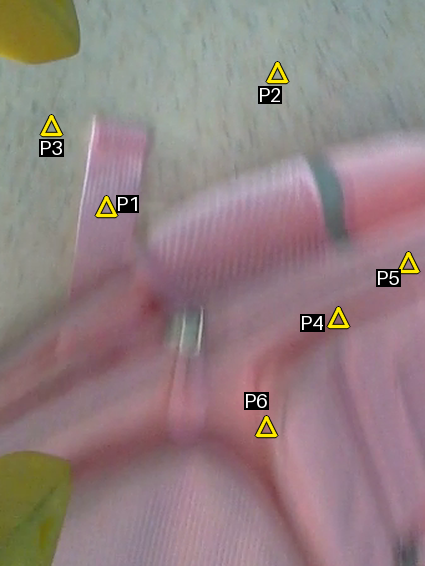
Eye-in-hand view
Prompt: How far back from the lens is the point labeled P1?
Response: The depth is 23.4 cm.

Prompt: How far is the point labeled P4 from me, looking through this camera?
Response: About 18.9 cm from the camera.

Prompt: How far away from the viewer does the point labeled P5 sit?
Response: About 19.2 cm from the camera.

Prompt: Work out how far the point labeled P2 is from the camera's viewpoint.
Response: 23.0 cm.

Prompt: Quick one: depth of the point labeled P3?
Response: Depth: 22.2 cm.

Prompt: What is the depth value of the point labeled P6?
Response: The depth is 18.5 cm.

